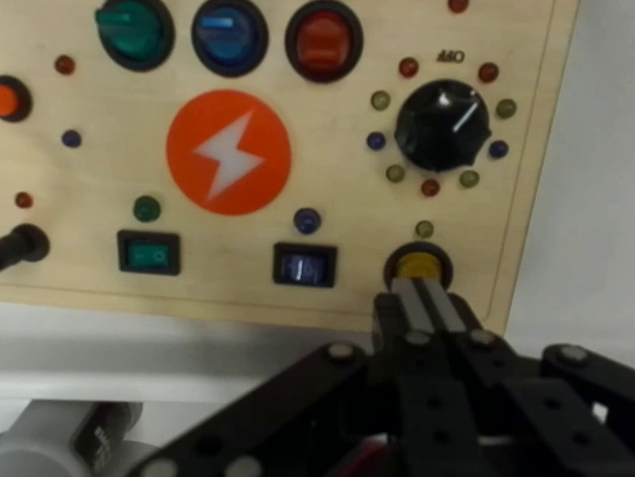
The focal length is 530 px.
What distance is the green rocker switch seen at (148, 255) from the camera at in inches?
7.1 inches
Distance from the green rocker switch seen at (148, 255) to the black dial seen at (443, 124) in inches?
4.1 inches
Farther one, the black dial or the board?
The board
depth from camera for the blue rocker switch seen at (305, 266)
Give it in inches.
6.8 inches
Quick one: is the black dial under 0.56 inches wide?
Nope
